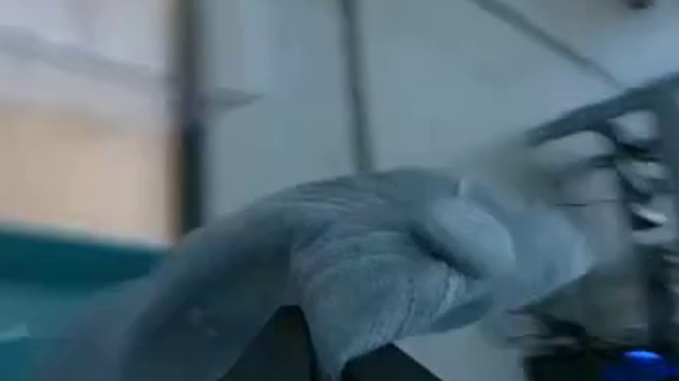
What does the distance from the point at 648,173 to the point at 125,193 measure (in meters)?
2.494

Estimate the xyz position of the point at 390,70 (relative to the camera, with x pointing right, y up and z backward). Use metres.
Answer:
(0.160, 0.400, -2.194)

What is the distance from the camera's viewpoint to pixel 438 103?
234.4 centimetres

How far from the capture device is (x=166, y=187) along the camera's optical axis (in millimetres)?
455

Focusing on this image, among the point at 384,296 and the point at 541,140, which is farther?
the point at 541,140

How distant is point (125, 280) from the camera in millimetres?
362

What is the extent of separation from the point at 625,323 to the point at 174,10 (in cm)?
208.2

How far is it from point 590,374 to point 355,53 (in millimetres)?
1216

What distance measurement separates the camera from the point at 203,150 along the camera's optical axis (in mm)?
490

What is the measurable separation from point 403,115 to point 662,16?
2652 millimetres

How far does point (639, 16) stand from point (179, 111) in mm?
4103

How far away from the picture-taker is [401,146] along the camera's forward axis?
2105 millimetres

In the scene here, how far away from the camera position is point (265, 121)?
1.707 meters

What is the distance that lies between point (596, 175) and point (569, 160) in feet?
0.568

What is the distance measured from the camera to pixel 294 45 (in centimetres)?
189.3

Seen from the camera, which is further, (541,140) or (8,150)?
(541,140)

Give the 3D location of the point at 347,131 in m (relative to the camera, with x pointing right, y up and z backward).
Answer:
(0.016, 0.177, -1.942)

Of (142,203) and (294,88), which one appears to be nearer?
(142,203)

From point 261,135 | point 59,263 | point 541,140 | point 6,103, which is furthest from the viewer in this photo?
point 541,140

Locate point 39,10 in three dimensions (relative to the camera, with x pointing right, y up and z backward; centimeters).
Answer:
(-21.2, 12.8, -42.4)

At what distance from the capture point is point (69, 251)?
32.8 cm

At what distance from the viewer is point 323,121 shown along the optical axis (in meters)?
1.881

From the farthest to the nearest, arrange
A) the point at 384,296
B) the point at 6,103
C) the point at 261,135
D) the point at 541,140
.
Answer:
1. the point at 541,140
2. the point at 261,135
3. the point at 6,103
4. the point at 384,296
